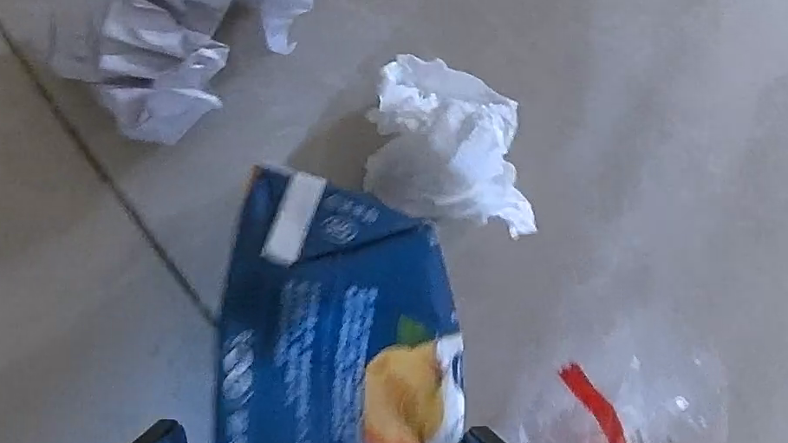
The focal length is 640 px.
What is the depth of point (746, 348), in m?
0.187
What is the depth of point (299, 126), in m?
0.174
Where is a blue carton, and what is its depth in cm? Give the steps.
Location: (340, 348)
Opposite edges: (217, 388), (462, 394)
Apparent size = √((462 - 217)² + (394 - 388)²) = 245 px
Actual size ≈ 4.6 cm
Depth = focal length × actual size / apparent size = 640 × 4.6 / 245 = 12.0 cm
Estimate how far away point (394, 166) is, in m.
0.167
